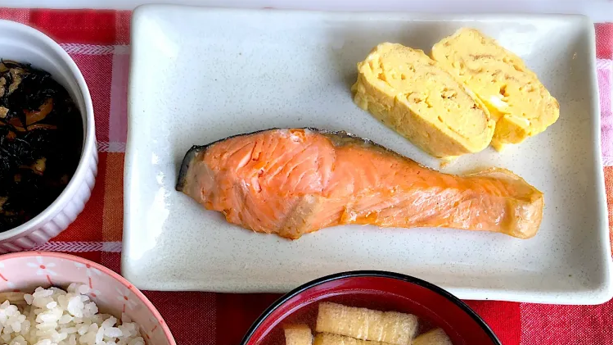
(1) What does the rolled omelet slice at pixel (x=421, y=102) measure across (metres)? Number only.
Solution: 0.031
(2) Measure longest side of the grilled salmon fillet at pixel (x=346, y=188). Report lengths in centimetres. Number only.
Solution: 14.8
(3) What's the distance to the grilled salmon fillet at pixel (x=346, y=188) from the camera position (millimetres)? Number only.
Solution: 351
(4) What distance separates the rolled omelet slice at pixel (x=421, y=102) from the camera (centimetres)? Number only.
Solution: 35.2
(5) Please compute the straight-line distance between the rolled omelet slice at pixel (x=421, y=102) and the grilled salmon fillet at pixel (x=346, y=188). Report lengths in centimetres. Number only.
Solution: 4.7
